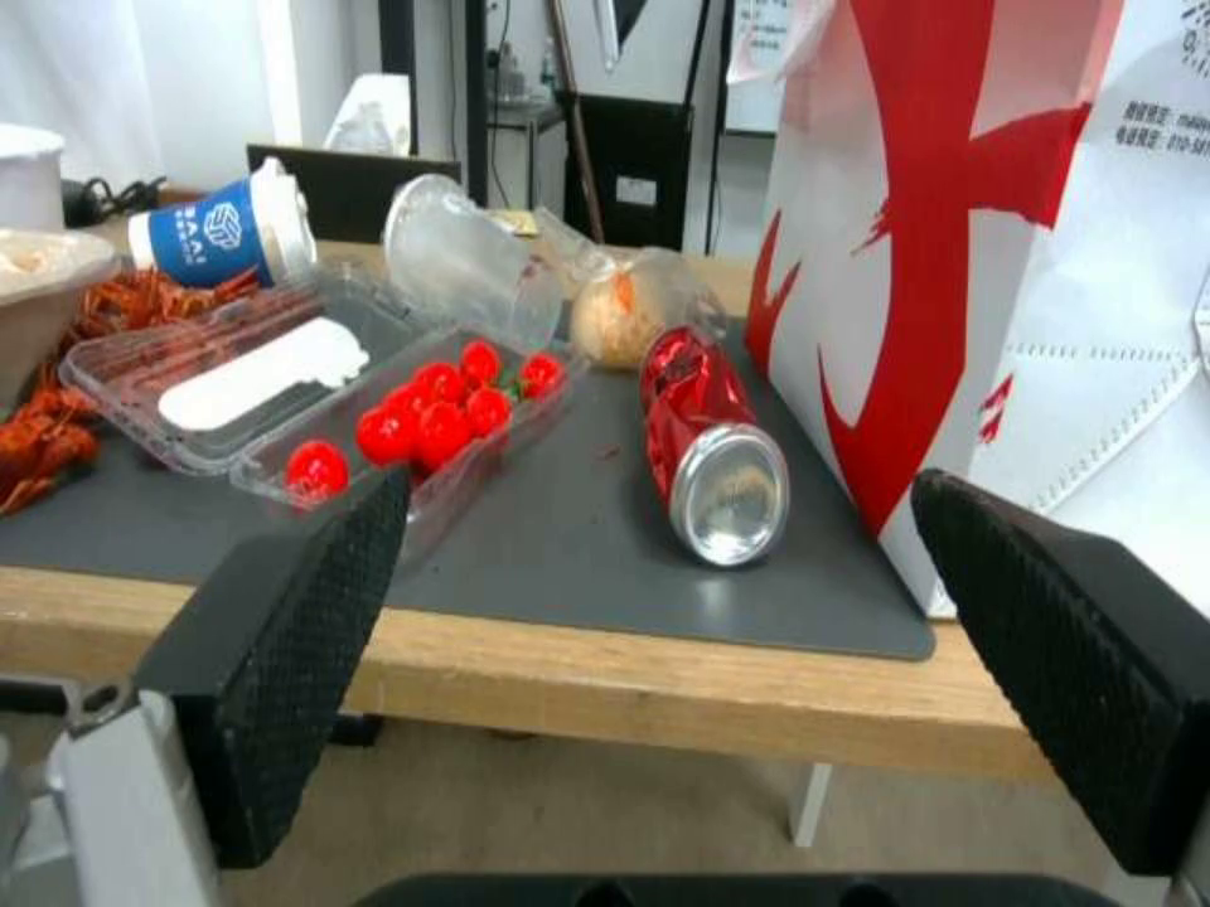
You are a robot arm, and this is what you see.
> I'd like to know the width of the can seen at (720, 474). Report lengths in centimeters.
5.5 cm
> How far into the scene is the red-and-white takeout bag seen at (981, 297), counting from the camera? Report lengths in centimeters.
23.5 cm
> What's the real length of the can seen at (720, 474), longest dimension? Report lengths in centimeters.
13.4 cm
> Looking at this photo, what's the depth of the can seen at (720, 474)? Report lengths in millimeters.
270 mm
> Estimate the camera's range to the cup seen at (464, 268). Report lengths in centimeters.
47.9 cm
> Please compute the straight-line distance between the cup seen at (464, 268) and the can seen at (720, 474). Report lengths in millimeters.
288 mm
